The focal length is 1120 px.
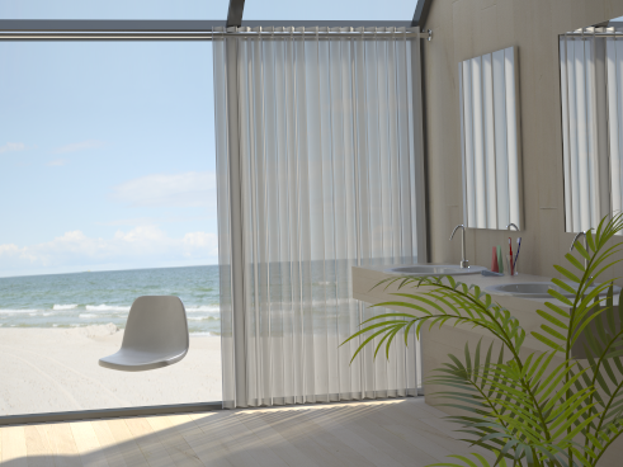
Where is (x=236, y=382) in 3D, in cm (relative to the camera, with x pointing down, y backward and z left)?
(81, -618, 41)

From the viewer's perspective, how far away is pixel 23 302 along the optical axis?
626 inches

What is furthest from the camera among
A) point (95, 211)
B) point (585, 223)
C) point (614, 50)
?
point (95, 211)

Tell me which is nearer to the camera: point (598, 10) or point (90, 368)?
point (598, 10)

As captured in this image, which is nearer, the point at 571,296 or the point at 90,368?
the point at 571,296

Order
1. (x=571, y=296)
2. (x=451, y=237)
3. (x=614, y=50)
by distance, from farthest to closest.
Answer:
(x=451, y=237) > (x=614, y=50) > (x=571, y=296)

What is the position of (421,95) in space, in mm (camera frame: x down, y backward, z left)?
(-793, -6480, -632)

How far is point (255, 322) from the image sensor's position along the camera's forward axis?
615cm

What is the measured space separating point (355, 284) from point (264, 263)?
509mm

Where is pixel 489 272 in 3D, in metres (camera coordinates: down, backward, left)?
(0.18, -5.29, -0.82)

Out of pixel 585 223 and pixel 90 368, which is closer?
pixel 585 223

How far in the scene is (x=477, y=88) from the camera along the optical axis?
5740 mm

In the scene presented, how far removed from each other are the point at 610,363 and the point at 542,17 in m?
1.62

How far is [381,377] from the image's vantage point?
6.36 meters

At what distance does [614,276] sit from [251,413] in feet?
7.56

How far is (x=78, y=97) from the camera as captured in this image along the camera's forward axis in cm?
1598

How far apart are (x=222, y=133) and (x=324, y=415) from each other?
1600 millimetres

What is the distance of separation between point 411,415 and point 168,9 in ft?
37.1

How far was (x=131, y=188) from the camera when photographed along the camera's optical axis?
16.2 m

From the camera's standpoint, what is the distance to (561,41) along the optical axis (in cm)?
495

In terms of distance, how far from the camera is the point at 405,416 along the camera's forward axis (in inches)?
235

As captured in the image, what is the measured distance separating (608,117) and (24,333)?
41.4 feet

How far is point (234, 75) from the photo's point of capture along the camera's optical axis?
6077mm
